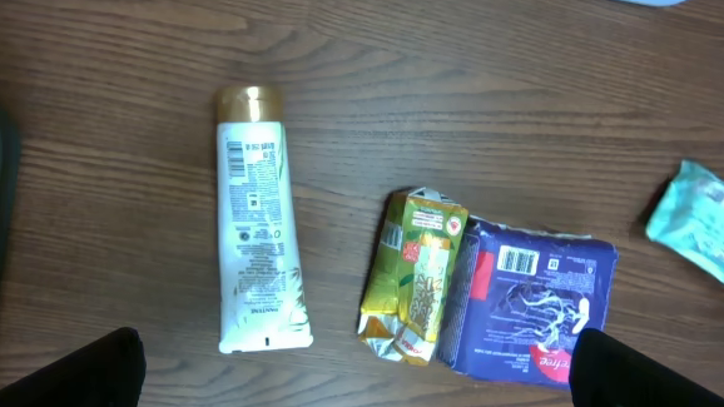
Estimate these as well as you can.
Of the spot at [113, 346] and the spot at [297, 332], the one sitting further away is the spot at [297, 332].
Taking depth into account, the spot at [224, 292] and the spot at [352, 365] are 131 mm apart.
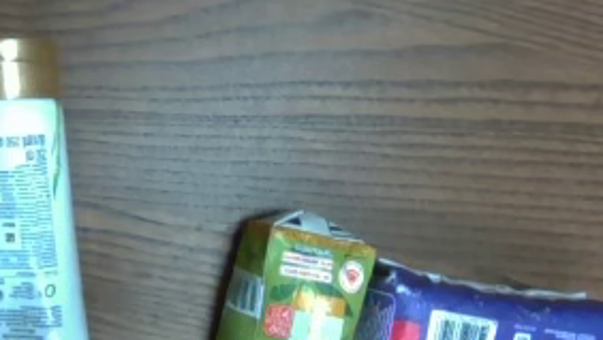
Of the spot at [428, 336] and the spot at [559, 155], the one sitting further away is the spot at [559, 155].
Taking depth into account, the spot at [495, 58] and the spot at [306, 180] are 121 mm apart.
